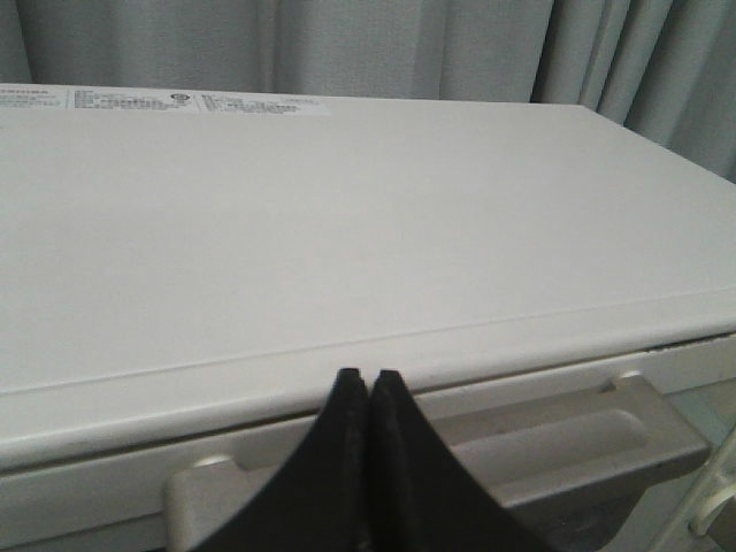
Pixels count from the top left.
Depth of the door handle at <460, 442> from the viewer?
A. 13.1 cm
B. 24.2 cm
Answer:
A. 13.1 cm
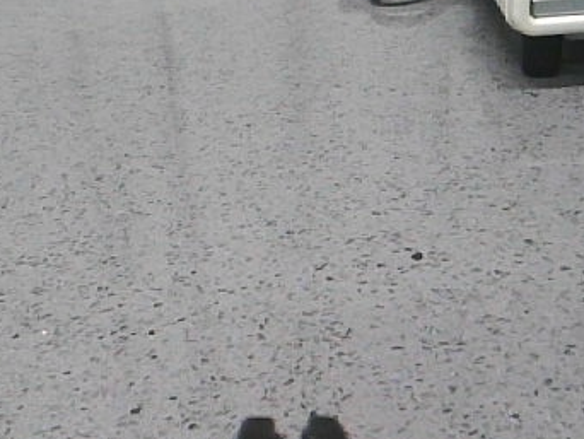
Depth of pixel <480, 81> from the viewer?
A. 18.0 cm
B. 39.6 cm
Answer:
B. 39.6 cm
